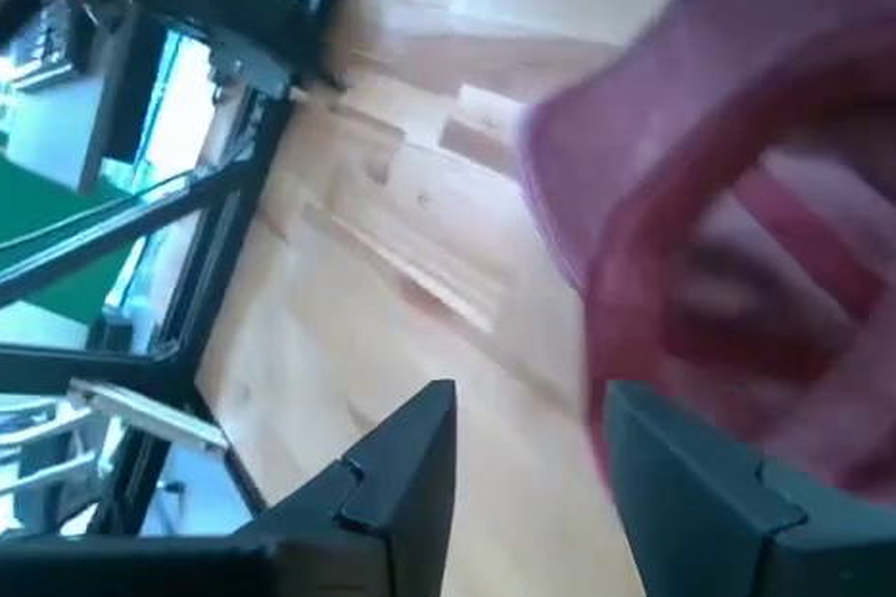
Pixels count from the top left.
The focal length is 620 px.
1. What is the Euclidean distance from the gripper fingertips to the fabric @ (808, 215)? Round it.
20 cm
